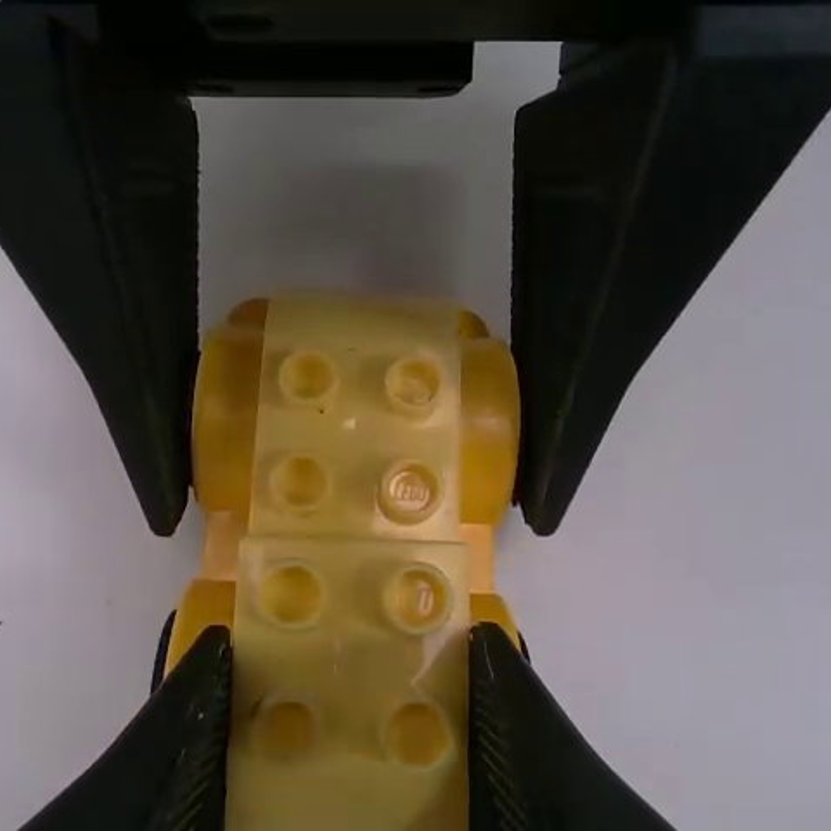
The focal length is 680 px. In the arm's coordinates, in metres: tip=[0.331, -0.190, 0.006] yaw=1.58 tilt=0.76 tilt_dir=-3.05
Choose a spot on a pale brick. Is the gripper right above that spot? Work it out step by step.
Pale brick: at (350, 693)
Spot straight below the gripper: (338, 667)
Offset right in the image ~ 0.002 m
Offset up in the image ~ -0.003 m
Image right, in the arm's axes = (cos(yaw), sin(yaw)) = (cos(1.58), sin(1.58)) = (-0.009, 1.000)
Image up, in the arm's axes = (-sin(yaw), cos(yaw)) = (-1.000, -0.009)
Move = offset right * image right + offset up * image up = 0.002 * (-0.009, 1.000) + (-0.003) * (-1.000, -0.009) = (0.003, 0.002) m
Target = tip + move = (0.331, -0.190) + (0.003, 0.002) = (0.334, -0.188) m
Length of the move = sqrt(0.003**2 + 0.002**2) = 0.004 m
Lined up (within 0.02 m)? 0.004 < 0.02, so yes
